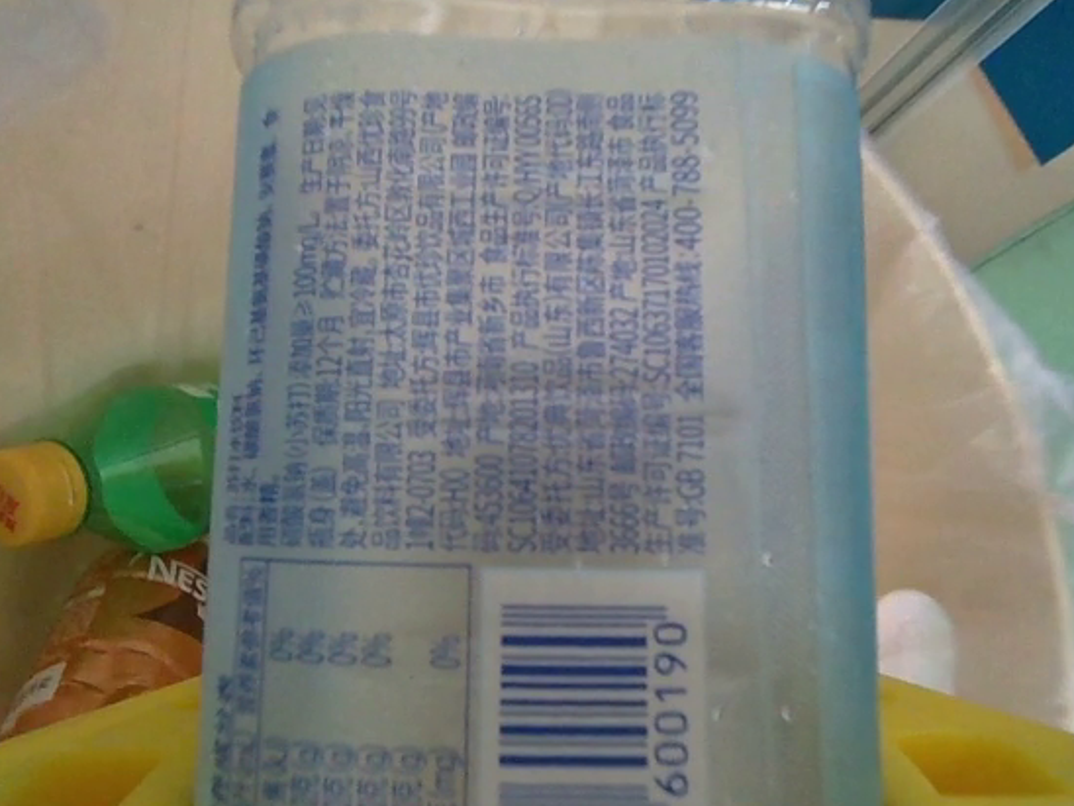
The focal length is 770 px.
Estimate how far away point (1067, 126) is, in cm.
56.1
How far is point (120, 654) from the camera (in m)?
0.25
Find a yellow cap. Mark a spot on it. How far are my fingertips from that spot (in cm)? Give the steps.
Where the fingertips would meet: pixel (529, 695), depth ~ 9.4 cm
Yellow cap: pixel (26, 489), depth ~ 22.2 cm
Ahead = object depth - fingertip depth = 22.2 - 9.4 = 12.8 cm
Right of the fingertips ~ -14.4 cm
Down from the fingertips ~ -1.1 cm
Distance = sqrt(ahead**2 + right**2 + down**2) = sqrt(12.8**2 + (-14.4)**2 + (-1.1)**2) = 19.3 cm
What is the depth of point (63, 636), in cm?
25.3
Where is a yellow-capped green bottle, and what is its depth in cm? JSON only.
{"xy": [126, 477], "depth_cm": 25.5}
